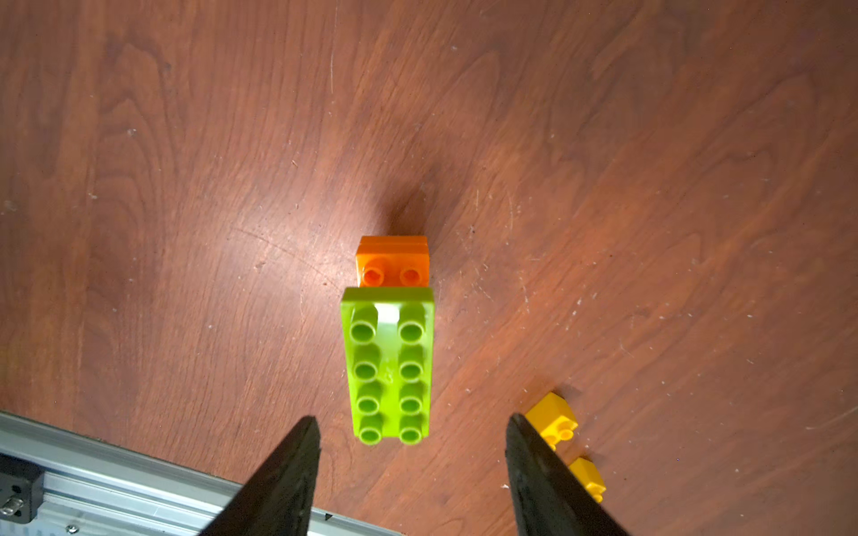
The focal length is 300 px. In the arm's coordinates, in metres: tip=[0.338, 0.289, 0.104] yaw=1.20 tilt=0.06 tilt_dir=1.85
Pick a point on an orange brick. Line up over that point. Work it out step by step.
Orange brick: pixel (391, 259)
Where the gripper would land: (414, 392)
Offset right in the image: about -0.009 m
Offset up in the image: about 0.033 m
Image right, in the arm's axes = (cos(yaw), sin(yaw)) = (cos(1.20), sin(1.20)) = (0.362, 0.932)
Image up, in the arm's axes = (-sin(yaw), cos(yaw)) = (-0.932, 0.362)
Move = offset right * image right + offset up * image up = -0.009 * (0.362, 0.932) + 0.033 * (-0.932, 0.362) = (-0.034, 0.004) m
New position = tip + move = (0.338, 0.289) + (-0.034, 0.004) = (0.304, 0.293) m
Length of the move = sqrt((-0.034)^2 + 0.004^2) = 0.034 m
Already lined up (within 0.02 m)? 0.034 >= 0.02, so no
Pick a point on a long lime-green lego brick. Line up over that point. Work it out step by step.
Long lime-green lego brick: pixel (389, 315)
Where the gripper would land: (414, 392)
Offset right in the image: about -0.008 m
Offset up in the image: about 0.030 m
Image right, in the arm's axes = (cos(yaw), sin(yaw)) = (cos(1.20), sin(1.20)) = (0.362, 0.932)
Image up, in the arm's axes = (-sin(yaw), cos(yaw)) = (-0.932, 0.362)
Move = offset right * image right + offset up * image up = -0.008 * (0.362, 0.932) + 0.030 * (-0.932, 0.362) = (-0.031, 0.003) m
New position = tip + move = (0.338, 0.289) + (-0.031, 0.003) = (0.307, 0.292) m
Length of the move = sqrt((-0.031)^2 + 0.003^2) = 0.031 m
Already lined up (within 0.02 m)? 0.031 >= 0.02, so no
